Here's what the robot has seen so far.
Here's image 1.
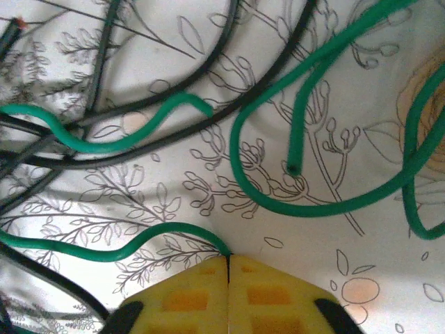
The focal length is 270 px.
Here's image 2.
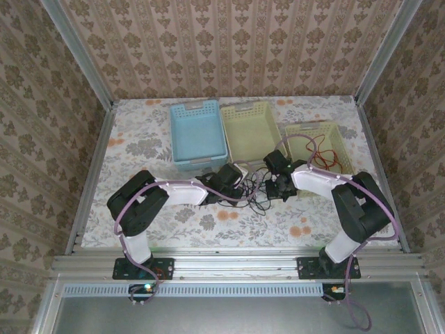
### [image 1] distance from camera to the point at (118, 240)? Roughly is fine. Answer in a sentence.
I'd estimate 9 centimetres.

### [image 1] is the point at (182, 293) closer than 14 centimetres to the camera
Yes

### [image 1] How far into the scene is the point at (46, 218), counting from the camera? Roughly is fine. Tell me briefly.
Maybe 9 centimetres.

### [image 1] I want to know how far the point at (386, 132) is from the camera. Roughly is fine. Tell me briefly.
Somewhere near 8 centimetres.

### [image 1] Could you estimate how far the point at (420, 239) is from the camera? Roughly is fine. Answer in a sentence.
I'd estimate 9 centimetres.

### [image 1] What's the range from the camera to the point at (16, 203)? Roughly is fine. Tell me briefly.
Maybe 9 centimetres.

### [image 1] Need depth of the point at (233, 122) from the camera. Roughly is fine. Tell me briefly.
Around 8 centimetres.

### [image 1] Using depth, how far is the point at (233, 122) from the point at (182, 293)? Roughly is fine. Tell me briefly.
Roughly 5 centimetres.

